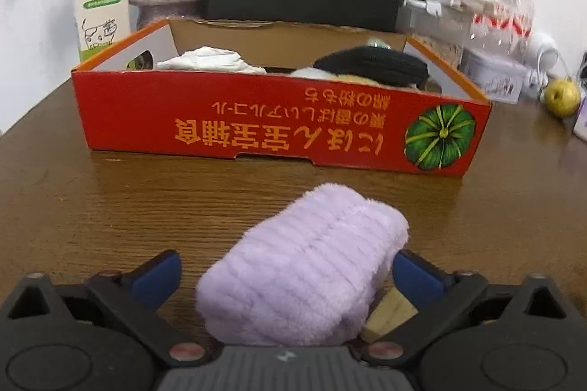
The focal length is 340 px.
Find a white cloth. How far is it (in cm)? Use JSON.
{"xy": [204, 58], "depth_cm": 27.0}
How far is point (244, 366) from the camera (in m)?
0.056
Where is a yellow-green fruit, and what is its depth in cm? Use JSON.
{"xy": [563, 97], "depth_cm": 41.7}
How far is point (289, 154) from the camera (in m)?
0.253
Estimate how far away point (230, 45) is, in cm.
42.1
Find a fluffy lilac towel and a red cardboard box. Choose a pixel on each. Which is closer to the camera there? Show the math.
Fluffy lilac towel: pixel (303, 275), depth ~ 11.8 cm
Red cardboard box: pixel (159, 111), depth ~ 23.3 cm
Compare the depths: 11.8 < 23.3
Closer to the camera: fluffy lilac towel
